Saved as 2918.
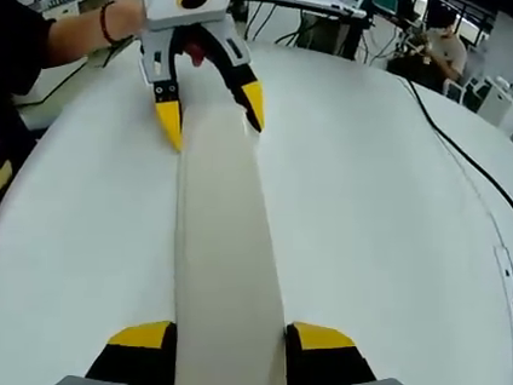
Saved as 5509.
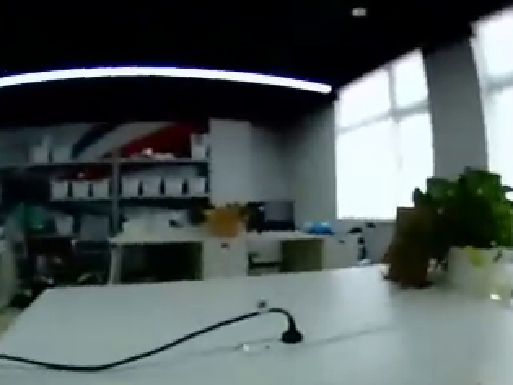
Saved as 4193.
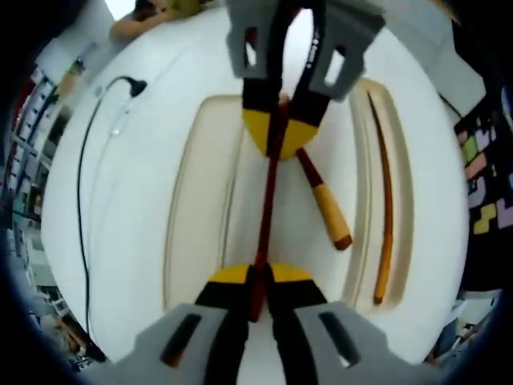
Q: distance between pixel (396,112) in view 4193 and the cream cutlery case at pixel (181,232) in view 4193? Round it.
10 in
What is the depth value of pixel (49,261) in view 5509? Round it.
157 in
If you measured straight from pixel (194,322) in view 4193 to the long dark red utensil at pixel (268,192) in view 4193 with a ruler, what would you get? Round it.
4 in
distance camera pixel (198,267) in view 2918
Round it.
5 in
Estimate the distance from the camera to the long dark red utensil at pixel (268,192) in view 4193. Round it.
5 in
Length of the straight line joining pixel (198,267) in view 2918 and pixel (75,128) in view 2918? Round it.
9 in
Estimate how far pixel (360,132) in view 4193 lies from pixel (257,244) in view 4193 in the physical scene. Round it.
6 in
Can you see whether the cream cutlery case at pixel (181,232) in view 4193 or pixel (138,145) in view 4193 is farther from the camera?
pixel (138,145) in view 4193
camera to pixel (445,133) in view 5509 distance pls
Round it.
110 in
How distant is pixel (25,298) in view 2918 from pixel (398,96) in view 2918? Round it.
23 in
